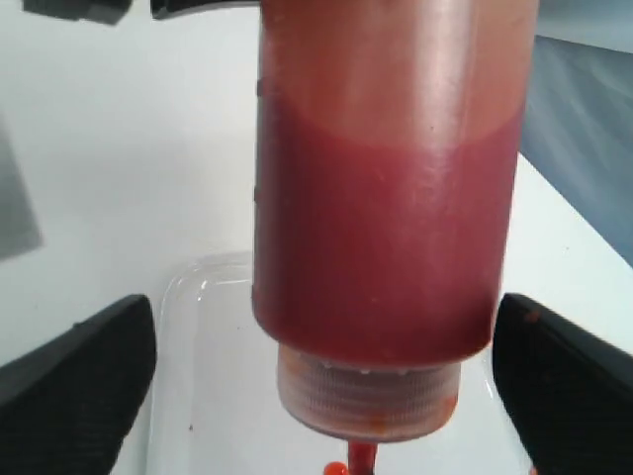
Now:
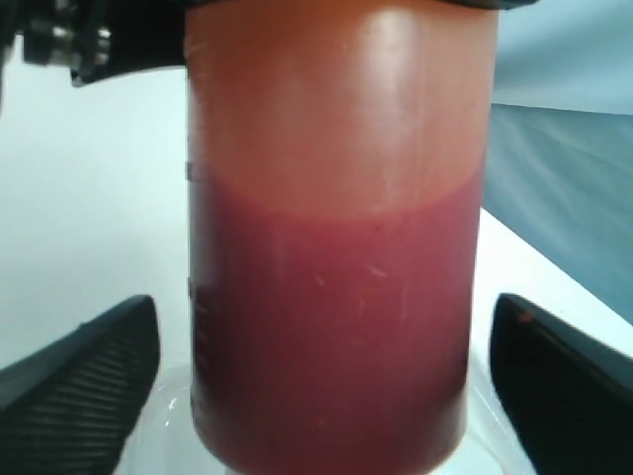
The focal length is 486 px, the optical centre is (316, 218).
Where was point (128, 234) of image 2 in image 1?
[169, 133]
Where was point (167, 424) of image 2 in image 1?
[199, 299]
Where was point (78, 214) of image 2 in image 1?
[124, 109]
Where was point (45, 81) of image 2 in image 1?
out of view
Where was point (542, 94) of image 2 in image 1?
[595, 33]
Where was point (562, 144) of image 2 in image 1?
[606, 89]
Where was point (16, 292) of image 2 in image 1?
[69, 174]
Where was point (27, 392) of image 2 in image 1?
on the gripper
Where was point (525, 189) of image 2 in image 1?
[561, 132]
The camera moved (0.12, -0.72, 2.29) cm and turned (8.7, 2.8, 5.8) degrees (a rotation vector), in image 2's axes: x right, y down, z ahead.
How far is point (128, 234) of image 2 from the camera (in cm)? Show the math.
Match in image 1: (169, 133)
Lens distortion: small
With the camera's turn undone = (169, 133) rotated by (-8.7, -2.8, -5.8) degrees = (141, 223)
Shift in x = 141 - 128 = 13 px
Pixels from centre = 141 - 316 = -175 px
Depth = (focal length × move right - pixels from centre × move ahead) / shift = (486 × 0.12 - (-175) × 2.29) / 13 = (58.32 - (-400.75)) / 13 = 459.07 / 13 = 35.3 cm
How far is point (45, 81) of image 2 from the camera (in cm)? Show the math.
Match in image 1: out of view, so can't triangulate
Depth ≈ 52.7 cm
